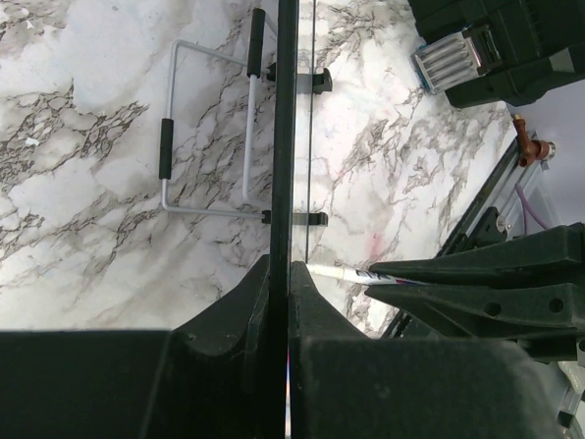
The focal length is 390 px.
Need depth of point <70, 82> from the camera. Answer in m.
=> It's 0.298 m away.
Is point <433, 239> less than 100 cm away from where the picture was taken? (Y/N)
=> Y
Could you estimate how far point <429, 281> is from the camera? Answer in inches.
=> 9.9 in, roughly.
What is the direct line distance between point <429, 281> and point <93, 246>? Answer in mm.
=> My estimate is 255 mm.
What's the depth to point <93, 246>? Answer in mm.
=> Estimated at 305 mm.
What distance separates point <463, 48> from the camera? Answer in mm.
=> That's 489 mm.
